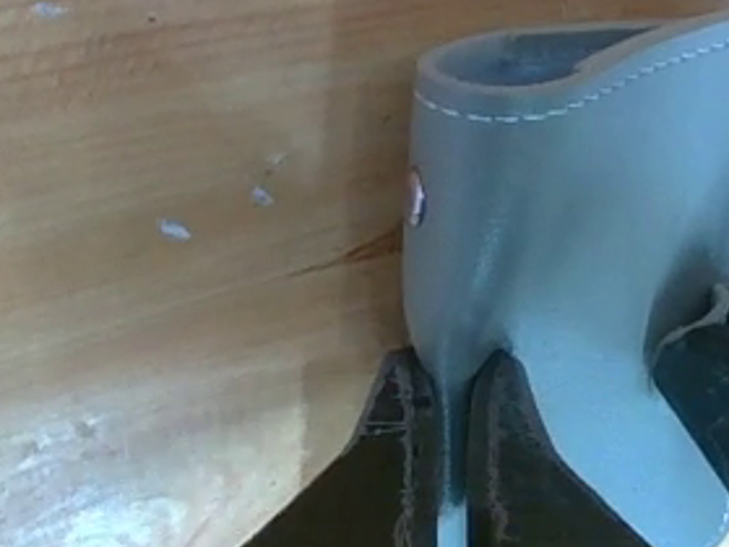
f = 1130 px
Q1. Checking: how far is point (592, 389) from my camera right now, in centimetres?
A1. 15.7 cm

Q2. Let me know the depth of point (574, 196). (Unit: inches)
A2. 5.4 in

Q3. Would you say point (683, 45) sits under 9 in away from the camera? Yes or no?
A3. yes

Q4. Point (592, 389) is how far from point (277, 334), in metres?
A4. 0.046 m

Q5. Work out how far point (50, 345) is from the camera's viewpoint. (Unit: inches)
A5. 5.0 in

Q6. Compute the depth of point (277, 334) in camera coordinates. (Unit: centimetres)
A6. 14.3 cm

